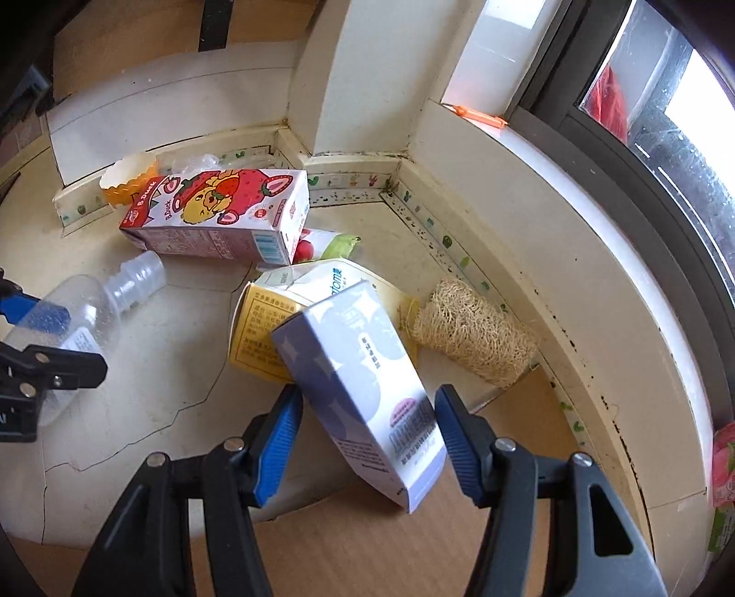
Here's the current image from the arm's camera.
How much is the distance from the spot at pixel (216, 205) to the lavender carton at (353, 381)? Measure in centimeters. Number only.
13.1
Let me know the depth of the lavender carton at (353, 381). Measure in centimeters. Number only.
9.7
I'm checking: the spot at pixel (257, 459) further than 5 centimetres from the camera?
yes
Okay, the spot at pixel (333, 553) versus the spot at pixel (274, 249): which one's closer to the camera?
spot at pixel (333, 553)
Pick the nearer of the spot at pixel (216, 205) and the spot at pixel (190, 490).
spot at pixel (190, 490)
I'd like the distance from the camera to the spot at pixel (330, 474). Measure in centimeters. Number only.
13.1
